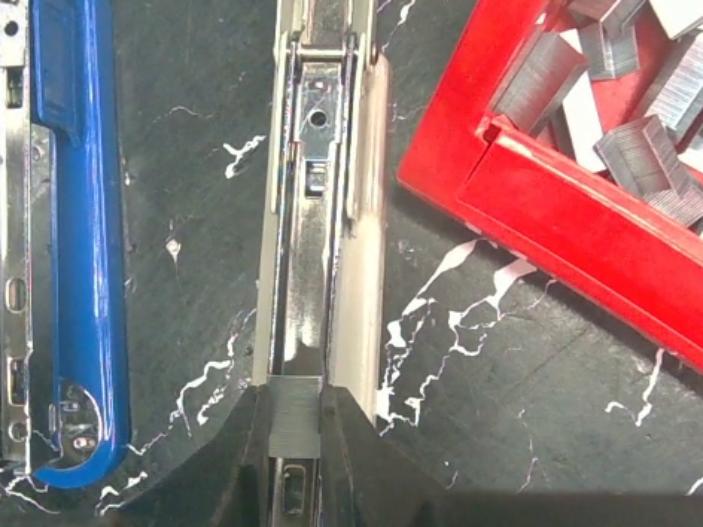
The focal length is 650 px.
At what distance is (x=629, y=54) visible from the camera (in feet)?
0.564

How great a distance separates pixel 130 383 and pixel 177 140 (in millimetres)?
75

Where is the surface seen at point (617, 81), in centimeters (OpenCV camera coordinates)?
(7.0, -4.8, 17.7)

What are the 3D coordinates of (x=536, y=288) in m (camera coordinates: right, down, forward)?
(0.051, 0.007, 0.182)

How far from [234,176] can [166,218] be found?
0.024m

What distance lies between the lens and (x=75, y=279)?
0.183 meters

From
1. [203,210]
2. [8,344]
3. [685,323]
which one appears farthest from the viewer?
[203,210]

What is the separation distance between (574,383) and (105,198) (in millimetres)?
144

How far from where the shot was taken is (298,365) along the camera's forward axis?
0.158 meters

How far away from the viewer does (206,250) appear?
190 mm

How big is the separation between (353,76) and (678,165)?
0.080 metres

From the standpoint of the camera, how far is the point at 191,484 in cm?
9.0

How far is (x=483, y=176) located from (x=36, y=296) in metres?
0.119

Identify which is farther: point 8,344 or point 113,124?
point 113,124

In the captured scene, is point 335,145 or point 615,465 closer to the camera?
point 335,145

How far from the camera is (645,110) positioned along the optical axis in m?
0.169

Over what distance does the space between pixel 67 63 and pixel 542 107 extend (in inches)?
5.10

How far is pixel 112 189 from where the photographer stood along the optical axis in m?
0.190

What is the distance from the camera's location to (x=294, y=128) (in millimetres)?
161

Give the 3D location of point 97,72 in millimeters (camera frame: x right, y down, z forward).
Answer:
(-74, -56, 186)

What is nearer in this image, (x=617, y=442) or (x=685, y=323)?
(x=685, y=323)

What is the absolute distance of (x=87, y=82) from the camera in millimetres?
184

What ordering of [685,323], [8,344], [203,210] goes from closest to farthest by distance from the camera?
[685,323] < [8,344] < [203,210]
